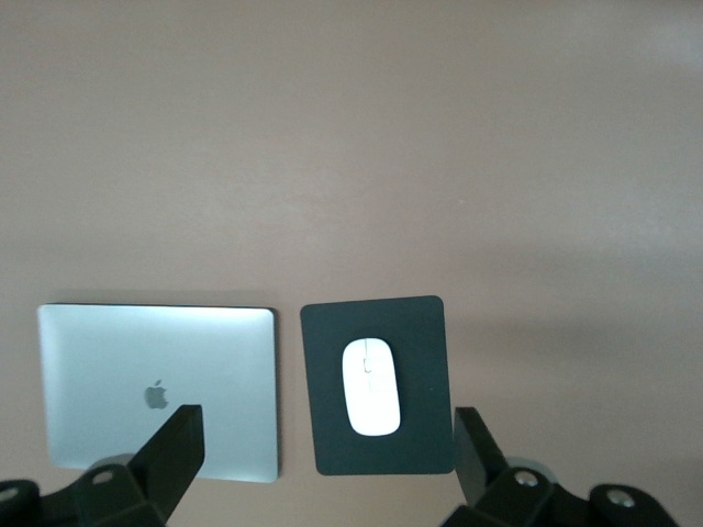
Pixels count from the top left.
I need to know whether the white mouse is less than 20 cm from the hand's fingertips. Nope
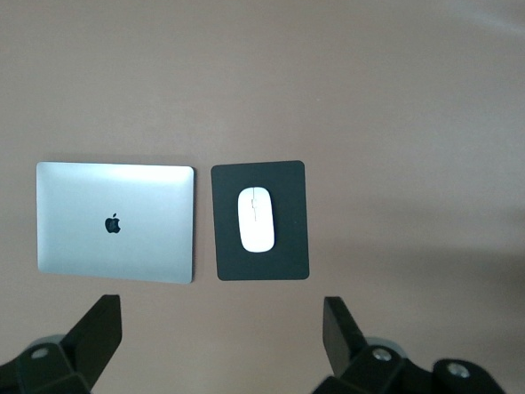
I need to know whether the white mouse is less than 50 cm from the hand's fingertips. Yep
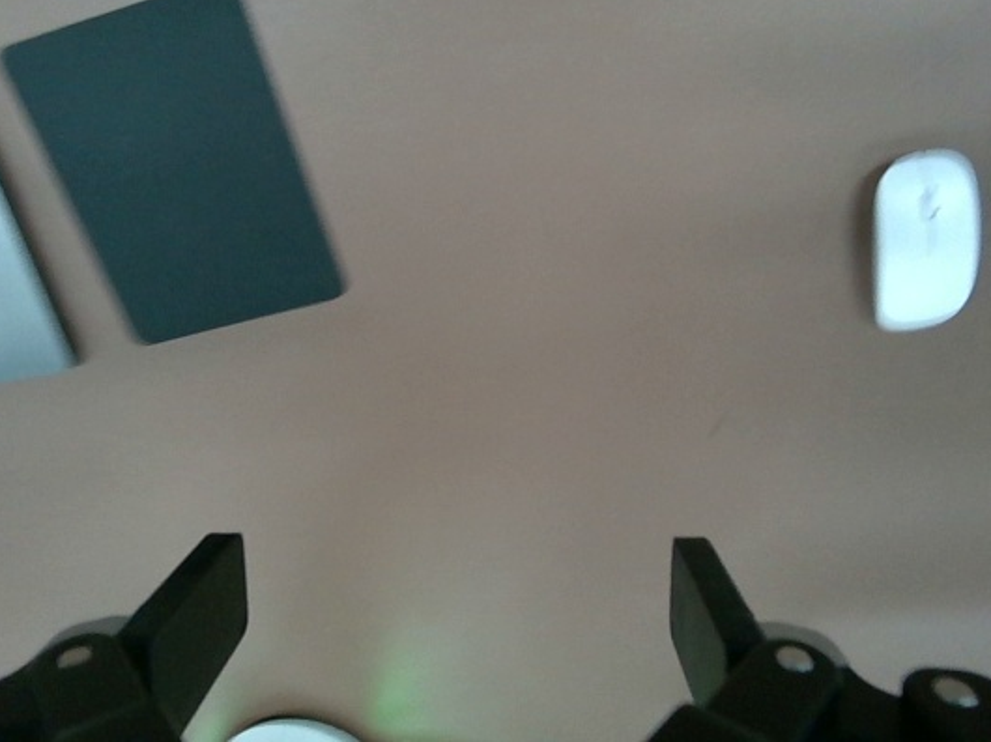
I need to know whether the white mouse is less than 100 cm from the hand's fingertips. Yep
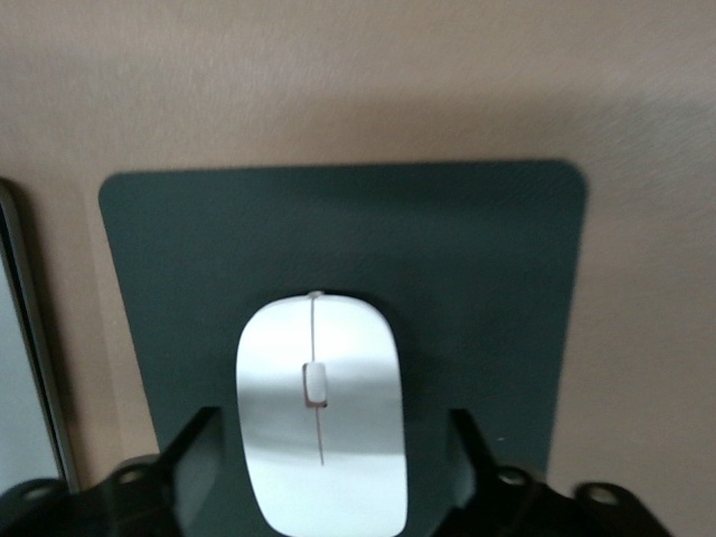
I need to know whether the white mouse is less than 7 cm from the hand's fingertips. Yep
